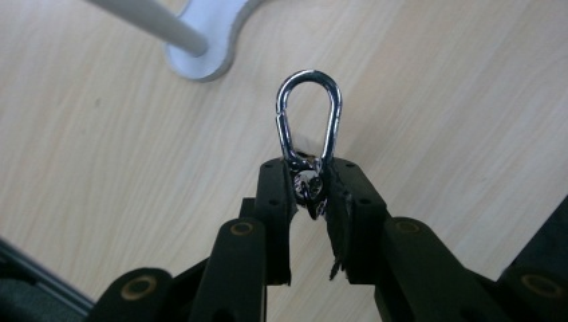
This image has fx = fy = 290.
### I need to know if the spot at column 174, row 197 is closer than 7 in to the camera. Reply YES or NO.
NO.

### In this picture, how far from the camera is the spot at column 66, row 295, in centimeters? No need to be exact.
From the viewpoint of this photo, the spot at column 66, row 295 is 31 cm away.

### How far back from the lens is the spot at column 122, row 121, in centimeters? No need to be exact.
From the lens, the spot at column 122, row 121 is about 28 cm away.

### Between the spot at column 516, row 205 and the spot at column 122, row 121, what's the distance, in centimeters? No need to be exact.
Measured in 3D, the distance from the spot at column 516, row 205 to the spot at column 122, row 121 is 35 cm.

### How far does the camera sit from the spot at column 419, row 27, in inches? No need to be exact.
The range from the camera to the spot at column 419, row 27 is 9 in.

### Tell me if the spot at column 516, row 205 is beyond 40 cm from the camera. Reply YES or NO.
NO.

